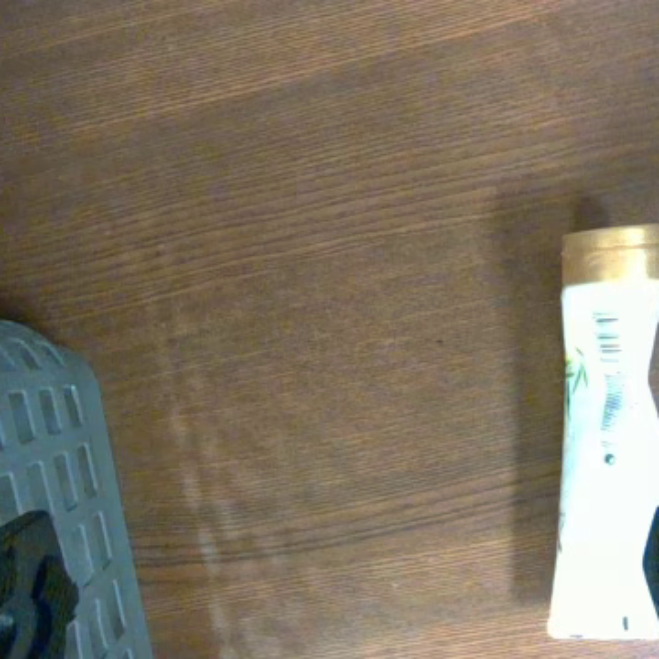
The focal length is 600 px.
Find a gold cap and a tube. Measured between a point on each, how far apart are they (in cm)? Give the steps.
Gold cap: pixel (608, 255), depth ≈ 29.3 cm
Tube: pixel (621, 478), depth ≈ 29.6 cm
Difference in the image plane ≈ 11.2 cm
Depth difference = 29.6 - 29.3 = 0.3 cm
Distance = √(difference in the image plane² + depth difference²) = √(11.2² + 0.3²) = 11.2 cm
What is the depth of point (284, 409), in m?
0.351
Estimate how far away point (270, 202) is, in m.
0.352
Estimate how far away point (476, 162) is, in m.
0.338
